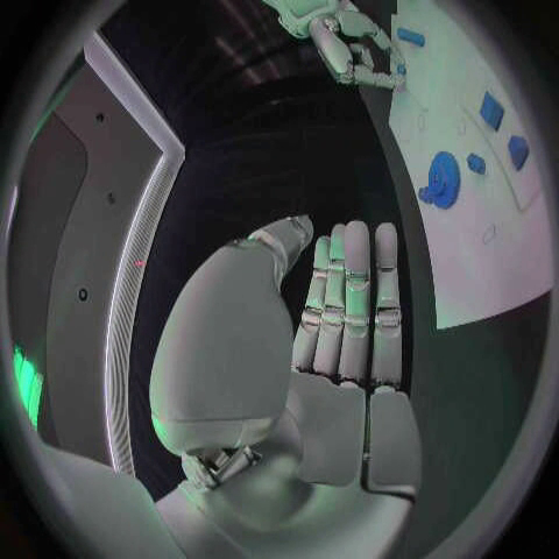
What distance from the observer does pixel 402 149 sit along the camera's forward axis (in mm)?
242

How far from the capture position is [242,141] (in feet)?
3.679

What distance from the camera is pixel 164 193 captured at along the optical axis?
4.140ft

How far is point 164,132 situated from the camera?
45.10 inches

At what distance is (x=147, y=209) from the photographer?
1137mm

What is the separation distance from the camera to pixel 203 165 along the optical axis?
1230mm

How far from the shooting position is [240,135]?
3.781ft

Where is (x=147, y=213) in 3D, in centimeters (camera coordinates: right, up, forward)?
(-129.7, 51.4, 114.2)

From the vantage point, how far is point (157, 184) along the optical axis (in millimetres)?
1197

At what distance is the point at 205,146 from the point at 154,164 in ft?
1.887

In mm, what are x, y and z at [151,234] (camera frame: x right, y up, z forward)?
(-1249, 351, 1190)

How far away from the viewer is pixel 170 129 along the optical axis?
119.1 centimetres

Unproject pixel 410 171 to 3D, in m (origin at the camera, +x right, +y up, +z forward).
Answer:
(0.259, 0.175, 0.225)
